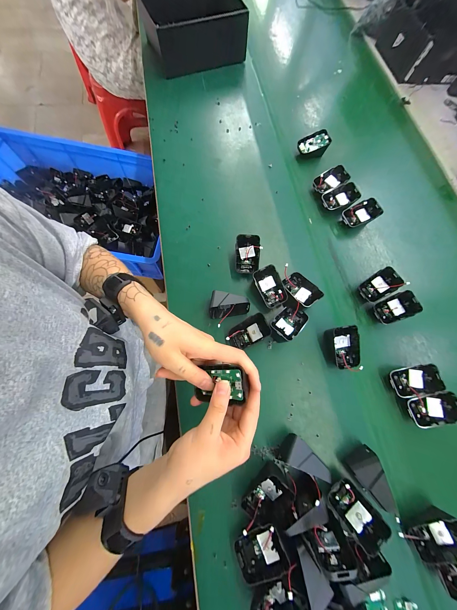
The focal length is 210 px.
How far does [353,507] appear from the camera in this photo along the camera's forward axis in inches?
11.19

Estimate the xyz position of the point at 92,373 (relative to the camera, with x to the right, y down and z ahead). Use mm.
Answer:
(-152, 77, 230)

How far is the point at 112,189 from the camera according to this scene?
72.2 cm

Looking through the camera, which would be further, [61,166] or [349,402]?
[61,166]

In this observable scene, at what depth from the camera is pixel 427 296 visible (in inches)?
17.00

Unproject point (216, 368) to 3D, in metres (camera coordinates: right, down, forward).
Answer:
(-0.014, 0.075, 0.245)

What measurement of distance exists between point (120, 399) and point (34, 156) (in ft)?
3.262

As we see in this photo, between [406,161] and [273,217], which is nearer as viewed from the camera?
[273,217]

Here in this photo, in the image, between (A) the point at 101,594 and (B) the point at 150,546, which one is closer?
(A) the point at 101,594

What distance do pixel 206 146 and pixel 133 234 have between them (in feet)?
1.047

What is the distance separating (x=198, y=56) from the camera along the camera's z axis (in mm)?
539

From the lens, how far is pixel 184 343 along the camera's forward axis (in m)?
0.233

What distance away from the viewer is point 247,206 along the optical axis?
0.442m

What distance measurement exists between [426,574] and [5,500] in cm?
52.5

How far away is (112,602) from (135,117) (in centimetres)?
190.1

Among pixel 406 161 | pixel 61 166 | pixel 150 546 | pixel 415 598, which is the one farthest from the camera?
pixel 61 166

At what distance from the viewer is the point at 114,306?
0.292 m

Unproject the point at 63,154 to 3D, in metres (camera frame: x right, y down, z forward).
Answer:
(-0.584, -0.530, 0.724)

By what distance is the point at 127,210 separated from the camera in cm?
63.3

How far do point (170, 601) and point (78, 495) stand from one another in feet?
1.124

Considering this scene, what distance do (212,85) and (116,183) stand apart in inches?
18.13

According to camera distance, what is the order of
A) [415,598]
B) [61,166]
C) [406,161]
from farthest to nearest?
[61,166] → [406,161] → [415,598]

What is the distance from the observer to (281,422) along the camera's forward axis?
327mm
